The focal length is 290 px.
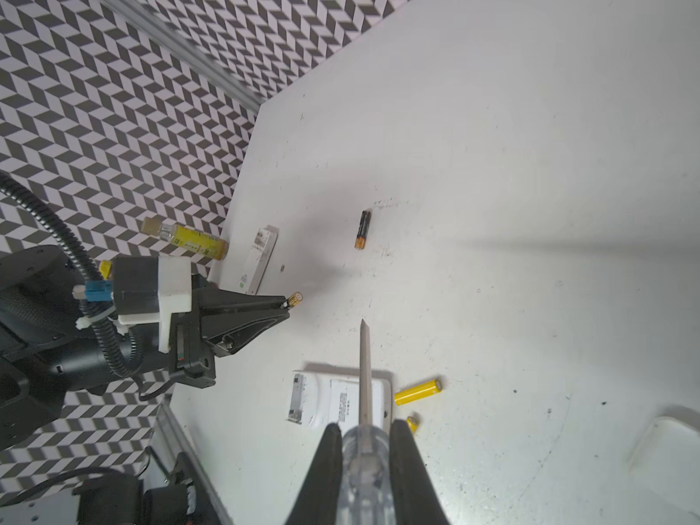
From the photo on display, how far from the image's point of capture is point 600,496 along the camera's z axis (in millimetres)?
149

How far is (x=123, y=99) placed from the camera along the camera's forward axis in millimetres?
635

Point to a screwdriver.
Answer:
(363, 363)

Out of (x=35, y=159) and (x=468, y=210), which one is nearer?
(x=468, y=210)

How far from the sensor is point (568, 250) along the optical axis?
0.643ft

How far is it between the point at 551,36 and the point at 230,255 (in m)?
0.59

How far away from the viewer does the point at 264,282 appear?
48.4 centimetres

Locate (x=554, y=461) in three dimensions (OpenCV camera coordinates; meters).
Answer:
(0.122, 0.112, 0.167)

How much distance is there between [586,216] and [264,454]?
40.6cm

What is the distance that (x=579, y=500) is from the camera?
0.15 meters

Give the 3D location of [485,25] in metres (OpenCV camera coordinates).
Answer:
(0.141, -0.231, 0.312)

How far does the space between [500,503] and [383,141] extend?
34.9cm

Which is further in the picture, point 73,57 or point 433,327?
point 73,57

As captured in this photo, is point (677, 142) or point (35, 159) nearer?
point (677, 142)

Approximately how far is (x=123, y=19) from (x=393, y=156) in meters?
0.68

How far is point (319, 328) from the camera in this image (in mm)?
352

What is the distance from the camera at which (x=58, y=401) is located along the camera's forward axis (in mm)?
266

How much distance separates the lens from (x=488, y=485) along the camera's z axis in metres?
0.19
